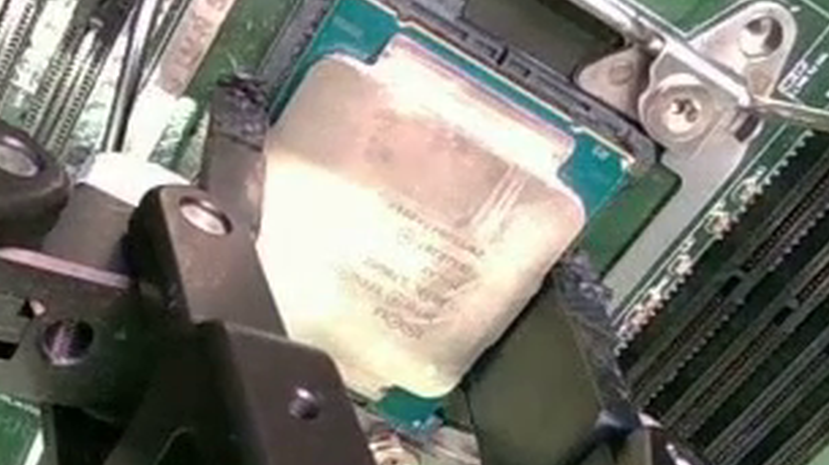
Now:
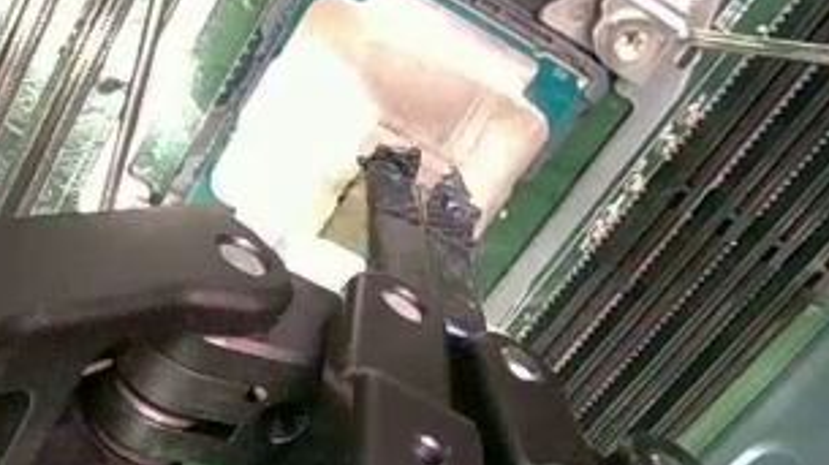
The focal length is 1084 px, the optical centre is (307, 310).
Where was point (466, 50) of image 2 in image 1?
[491, 122]
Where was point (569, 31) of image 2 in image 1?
[610, 96]
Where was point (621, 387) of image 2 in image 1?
out of view
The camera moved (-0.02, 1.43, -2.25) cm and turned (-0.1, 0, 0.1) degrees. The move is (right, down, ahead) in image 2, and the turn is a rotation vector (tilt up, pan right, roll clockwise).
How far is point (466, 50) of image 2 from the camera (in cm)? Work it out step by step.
Match in image 1: (491, 122)
Lens distortion: small
Corrected for the turn = (491, 122) rotated by (0.1, 0, -0.1) degrees = (491, 120)
Disparity in y = 120 - 50 = 70 px
Pixels from centre = 120 - 310 = -190 px
Depth = (focal length · move down - pixels from centre · move ahead) / disparity = (1084 · 1.43 - (-190) · (-2.25)) / 70 = (1550.12 - 427.5) / 70 = 1122.62 / 70 = 16.0 cm
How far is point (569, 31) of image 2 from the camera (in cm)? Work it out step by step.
Match in image 1: (610, 96)
Lens distortion: small
Corrected for the turn = (610, 96) rotated by (0.1, 0, -0.1) degrees = (610, 94)
Disparity in y = 94 - 31 = 63 px
Pixels from centre = 94 - 310 = -216 px
Depth = (focal length · move down - pixels from centre · move ahead) / disparity = (1084 · 1.43 - (-216) · (-2.25)) / 63 = (1550.12 - 486) / 63 = 1064.12 / 63 = 16.9 cm
